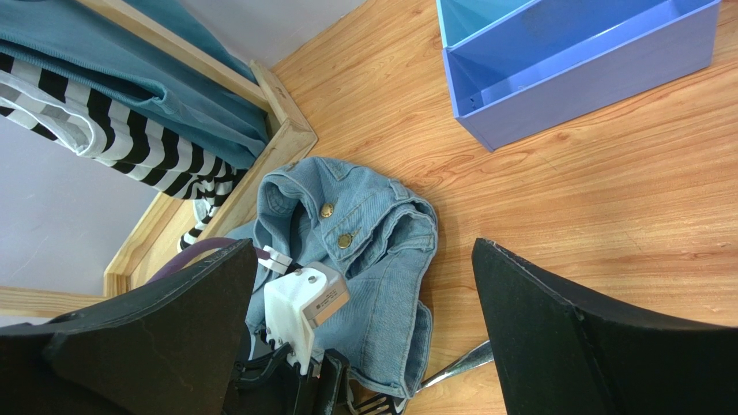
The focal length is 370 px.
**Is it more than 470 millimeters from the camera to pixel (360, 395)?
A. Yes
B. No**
B

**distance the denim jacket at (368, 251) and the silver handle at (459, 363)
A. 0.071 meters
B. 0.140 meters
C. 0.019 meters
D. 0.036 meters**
B

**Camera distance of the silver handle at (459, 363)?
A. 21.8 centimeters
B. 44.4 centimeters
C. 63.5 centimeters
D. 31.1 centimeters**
D

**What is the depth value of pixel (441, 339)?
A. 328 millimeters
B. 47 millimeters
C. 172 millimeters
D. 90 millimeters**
A

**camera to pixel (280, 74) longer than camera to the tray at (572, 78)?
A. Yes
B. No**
A

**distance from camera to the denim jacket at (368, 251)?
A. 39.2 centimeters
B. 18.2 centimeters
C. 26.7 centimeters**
A

